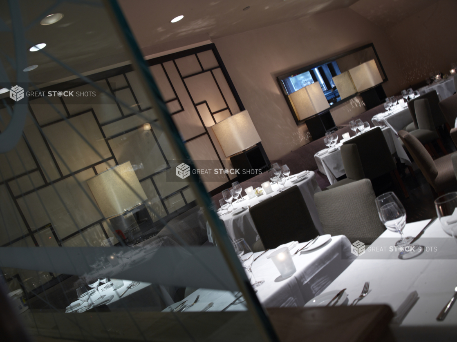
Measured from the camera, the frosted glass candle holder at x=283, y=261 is 60.9 in away.
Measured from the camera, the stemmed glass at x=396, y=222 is 54.2 in away.
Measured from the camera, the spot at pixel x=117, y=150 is 27.5 in away.
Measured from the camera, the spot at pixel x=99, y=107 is 27.8 in away.
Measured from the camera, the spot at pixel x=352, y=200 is 78.8 in away.
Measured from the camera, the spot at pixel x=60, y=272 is 33.7 in away.
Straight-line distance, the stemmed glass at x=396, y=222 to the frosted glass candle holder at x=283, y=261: 15.4 in.
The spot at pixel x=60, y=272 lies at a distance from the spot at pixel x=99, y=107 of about 13.5 in.
